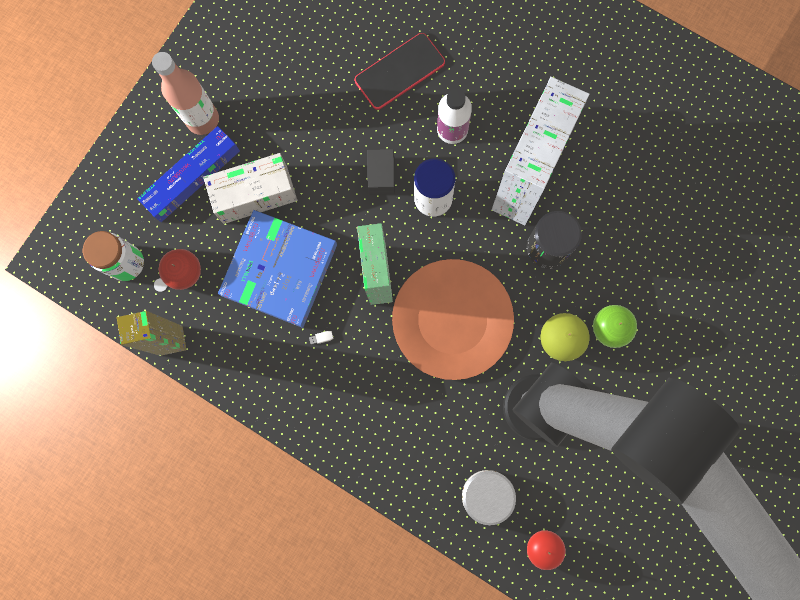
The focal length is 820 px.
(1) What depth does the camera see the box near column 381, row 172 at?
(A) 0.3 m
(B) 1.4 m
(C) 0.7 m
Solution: (B)
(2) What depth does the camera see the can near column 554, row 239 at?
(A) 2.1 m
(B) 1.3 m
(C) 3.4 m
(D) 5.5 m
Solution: (B)
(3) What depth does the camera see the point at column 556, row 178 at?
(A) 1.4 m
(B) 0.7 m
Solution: (A)
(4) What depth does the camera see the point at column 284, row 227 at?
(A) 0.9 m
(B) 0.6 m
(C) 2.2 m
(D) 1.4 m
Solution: (D)
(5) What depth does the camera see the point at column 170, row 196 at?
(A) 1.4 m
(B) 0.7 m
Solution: (A)
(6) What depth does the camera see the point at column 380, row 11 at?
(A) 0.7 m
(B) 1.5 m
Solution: (B)
